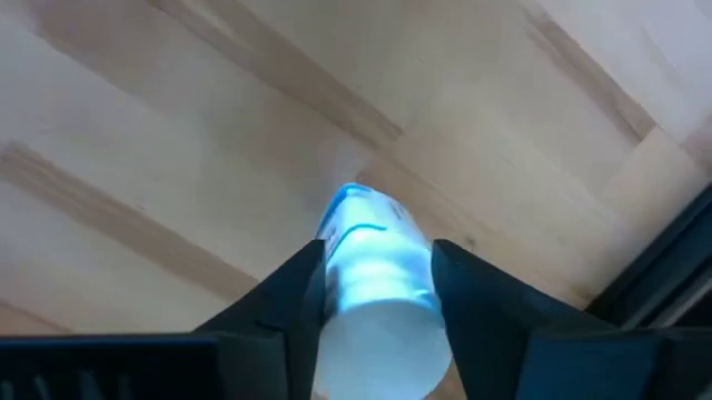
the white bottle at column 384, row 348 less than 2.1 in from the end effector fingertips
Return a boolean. True
